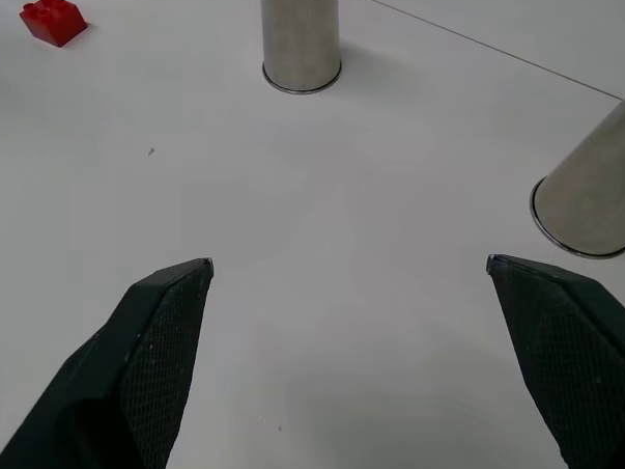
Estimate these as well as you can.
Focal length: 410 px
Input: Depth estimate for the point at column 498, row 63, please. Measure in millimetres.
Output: 308 millimetres
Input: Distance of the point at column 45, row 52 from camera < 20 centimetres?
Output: No
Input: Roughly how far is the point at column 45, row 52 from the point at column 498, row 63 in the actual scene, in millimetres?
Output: 349 millimetres
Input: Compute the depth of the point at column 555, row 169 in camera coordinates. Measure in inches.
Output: 9.2 inches
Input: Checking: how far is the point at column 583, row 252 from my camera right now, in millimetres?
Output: 228 millimetres
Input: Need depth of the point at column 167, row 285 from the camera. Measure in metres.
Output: 0.077 metres
